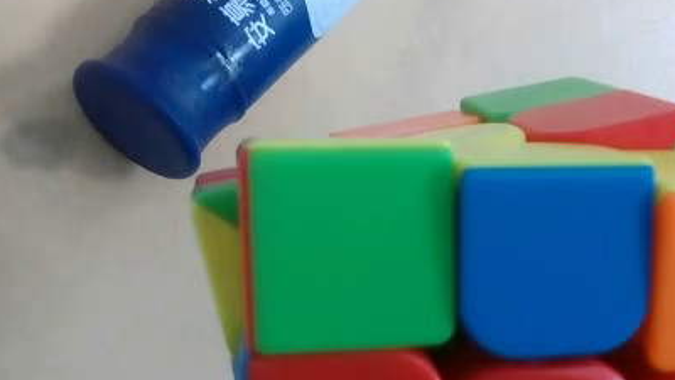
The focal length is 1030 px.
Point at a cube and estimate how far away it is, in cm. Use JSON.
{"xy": [348, 227], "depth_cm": 8.0}
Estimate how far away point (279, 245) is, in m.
0.079
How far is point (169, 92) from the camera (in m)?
0.326
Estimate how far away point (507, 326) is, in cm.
8.4
